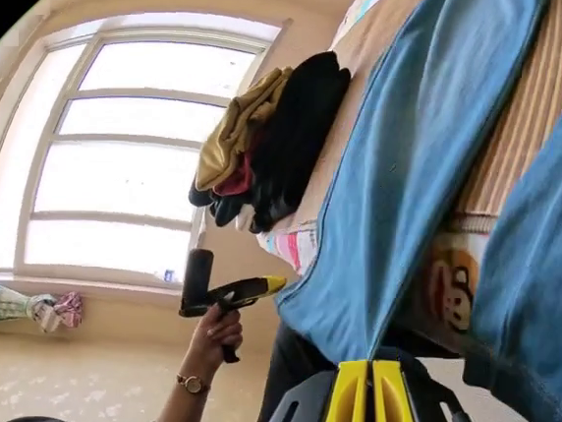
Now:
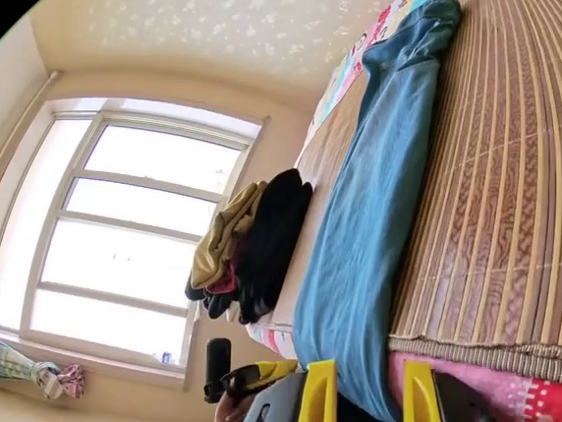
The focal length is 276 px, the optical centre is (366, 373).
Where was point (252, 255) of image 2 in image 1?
[271, 146]
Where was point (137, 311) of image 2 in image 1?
[137, 228]
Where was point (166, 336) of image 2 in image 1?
[169, 253]
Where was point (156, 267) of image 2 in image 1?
[158, 180]
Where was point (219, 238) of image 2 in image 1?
[232, 127]
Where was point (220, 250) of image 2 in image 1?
[233, 140]
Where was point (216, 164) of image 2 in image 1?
[227, 69]
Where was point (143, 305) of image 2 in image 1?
[144, 221]
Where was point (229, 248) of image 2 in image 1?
[244, 138]
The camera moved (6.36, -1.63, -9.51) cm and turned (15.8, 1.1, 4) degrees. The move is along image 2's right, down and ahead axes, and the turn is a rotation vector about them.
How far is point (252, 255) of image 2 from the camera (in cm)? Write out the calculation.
In image 1: (271, 146)
Lens distortion: too large to triangulate
Depth ~ 66.3 cm
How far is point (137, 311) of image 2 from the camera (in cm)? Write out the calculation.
In image 1: (137, 228)
Lens distortion: too large to triangulate
Depth ~ 153.7 cm
